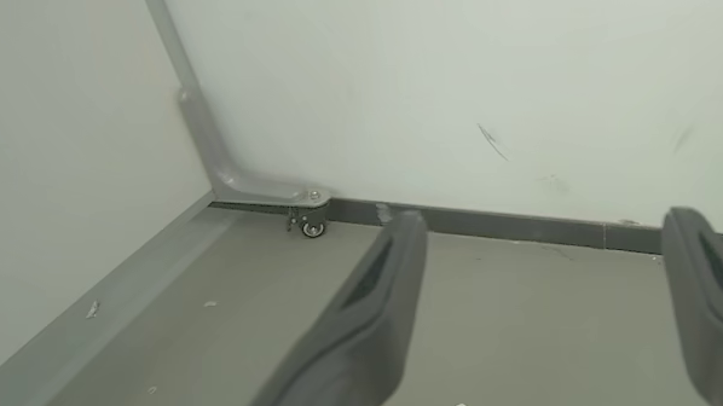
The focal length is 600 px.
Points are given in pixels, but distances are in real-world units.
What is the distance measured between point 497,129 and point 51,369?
0.68m

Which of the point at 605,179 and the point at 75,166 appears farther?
the point at 75,166

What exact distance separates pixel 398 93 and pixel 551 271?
34.2 cm

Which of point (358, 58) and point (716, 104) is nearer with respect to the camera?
point (716, 104)

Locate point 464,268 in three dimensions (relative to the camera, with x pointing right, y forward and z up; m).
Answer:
(0.153, 0.891, -0.099)

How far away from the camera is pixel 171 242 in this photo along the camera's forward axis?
1.05 metres

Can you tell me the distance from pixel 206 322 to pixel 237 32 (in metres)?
0.43

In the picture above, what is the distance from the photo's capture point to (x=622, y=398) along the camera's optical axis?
2.100 feet

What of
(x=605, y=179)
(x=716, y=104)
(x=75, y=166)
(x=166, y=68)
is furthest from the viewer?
(x=166, y=68)

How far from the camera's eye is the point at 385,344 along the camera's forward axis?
0.09 meters

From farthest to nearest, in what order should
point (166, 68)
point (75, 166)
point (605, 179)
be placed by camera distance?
1. point (166, 68)
2. point (75, 166)
3. point (605, 179)

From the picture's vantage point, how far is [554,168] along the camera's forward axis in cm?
82.4

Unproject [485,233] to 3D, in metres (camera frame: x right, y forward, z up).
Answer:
(0.195, 0.943, -0.050)

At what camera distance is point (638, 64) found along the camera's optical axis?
0.68 meters

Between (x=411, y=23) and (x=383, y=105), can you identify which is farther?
(x=383, y=105)

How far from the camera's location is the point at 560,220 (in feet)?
2.84

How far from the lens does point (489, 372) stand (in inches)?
28.58

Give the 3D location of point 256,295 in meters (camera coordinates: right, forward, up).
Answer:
(-0.151, 0.969, -0.140)

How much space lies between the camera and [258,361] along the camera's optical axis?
0.85 meters

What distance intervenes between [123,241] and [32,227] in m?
0.13

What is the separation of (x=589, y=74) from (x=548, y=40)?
0.221 feet

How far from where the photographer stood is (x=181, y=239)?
3.523 ft

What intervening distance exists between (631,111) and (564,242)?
24.2 cm
